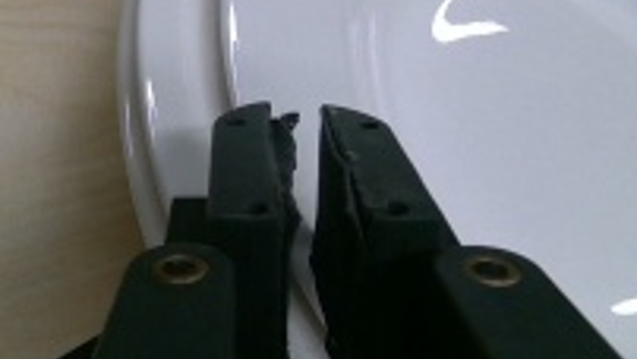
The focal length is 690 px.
(1) Determine the distance from the surface at (531, 244) to the surface at (121, 171). (in inches) Answer in a sentence.
Solution: The distance of the surface at (531, 244) from the surface at (121, 171) is about 4.1 in.
(2) What distance separates the surface at (4, 206) from the surface at (332, 181), in inches? Answer in a sentence.
Solution: The distance separating the surface at (4, 206) and the surface at (332, 181) is roughly 3.2 in.
(3) how far away is the surface at (105, 250) from the camera in this shot
(in inches) Answer in a sentence.
Solution: The surface at (105, 250) lies at roughly 5.7 in from the camera.
(4) Identify whichever of the surface at (547, 64) and the surface at (121, 171) lies farther from the camera. Answer in a sentence.
Solution: Of the surface at (547, 64) and the surface at (121, 171), the camera is farther from the surface at (547, 64).
(5) From where the camera stands, is the surface at (597, 48) or the surface at (4, 206) closer? Answer in a sentence.
Solution: For the surface at (597, 48) versus the surface at (4, 206), closer to the camera is the surface at (4, 206).
(6) Is it the surface at (531, 244) or the surface at (332, 181) that's farther from the camera? Answer in a sentence.
Solution: Between the surface at (531, 244) and the surface at (332, 181), the more distant from the lens is the surface at (531, 244).
